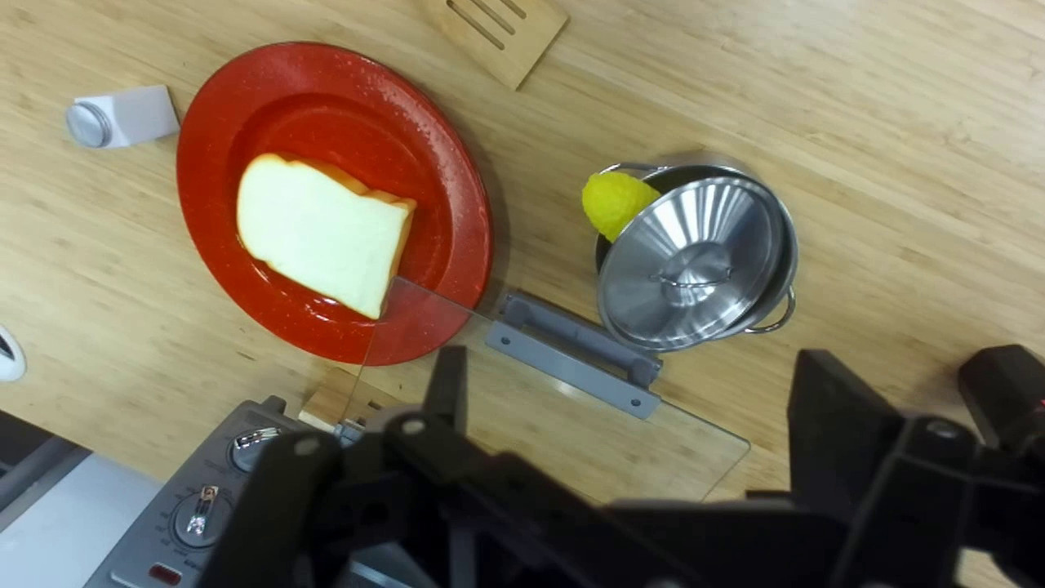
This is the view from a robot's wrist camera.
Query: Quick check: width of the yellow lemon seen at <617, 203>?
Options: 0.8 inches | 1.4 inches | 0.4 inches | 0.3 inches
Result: 1.4 inches
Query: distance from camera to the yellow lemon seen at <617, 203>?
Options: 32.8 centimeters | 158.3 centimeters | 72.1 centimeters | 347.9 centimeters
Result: 32.8 centimeters
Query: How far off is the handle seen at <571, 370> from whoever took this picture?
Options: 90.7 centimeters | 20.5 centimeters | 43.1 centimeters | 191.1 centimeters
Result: 43.1 centimeters
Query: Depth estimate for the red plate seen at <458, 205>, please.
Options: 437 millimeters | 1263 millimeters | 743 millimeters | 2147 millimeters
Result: 437 millimeters
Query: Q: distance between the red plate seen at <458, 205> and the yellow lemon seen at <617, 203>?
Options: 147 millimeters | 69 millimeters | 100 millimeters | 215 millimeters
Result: 147 millimeters
